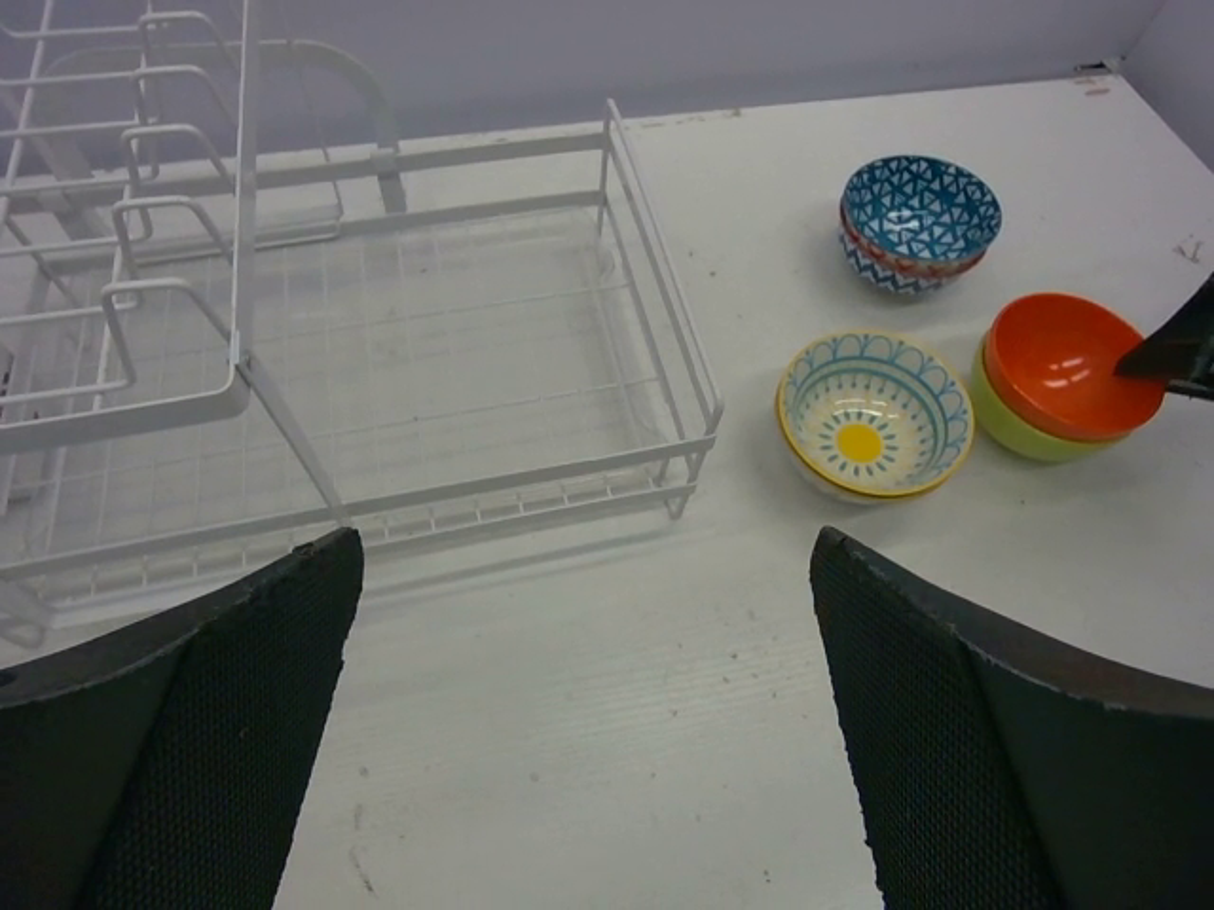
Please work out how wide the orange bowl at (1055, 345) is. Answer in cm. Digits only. 11.2
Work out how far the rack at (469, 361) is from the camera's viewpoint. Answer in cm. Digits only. 53.8
